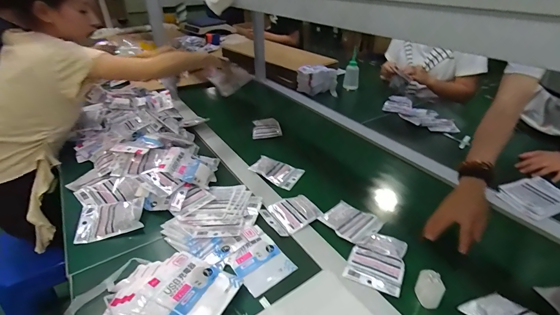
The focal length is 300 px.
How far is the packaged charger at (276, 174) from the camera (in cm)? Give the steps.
Opposite edges: (252, 164), (297, 181)
True span ≈ 13.4 cm
Span in pixels = √((297 − 252)² + (181 − 164)²) = 48 px
Distance from the camera = focal length × true span / span in pixels = 300 × 13.4 / 48 = 83.8 cm
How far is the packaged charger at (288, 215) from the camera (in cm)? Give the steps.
Opposite edges: (270, 225), (310, 200)
True span ≈ 10.8 cm
Span in pixels = √((310 − 270)² + (225 − 200)²) = 47 px
Distance from the camera = focal length × true span / span in pixels = 300 × 10.8 / 47 = 68.9 cm
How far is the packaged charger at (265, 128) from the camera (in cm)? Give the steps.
Opposite edges: (252, 131), (281, 131)
True span ≈ 10.3 cm
Span in pixels = 281 − 252 = 29 px
Distance from the camera = focal length × true span / span in pixels = 300 × 10.3 / 29 = 106.6 cm
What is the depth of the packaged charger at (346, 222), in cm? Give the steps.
Opposite edges: (329, 209), (376, 233)
True span ≈ 11.5 cm
Span in pixels = √((376 − 329)² + (233 − 209)²) = 53 px
Distance from the camera = focal length × true span / span in pixels = 300 × 11.5 / 53 = 65.1 cm
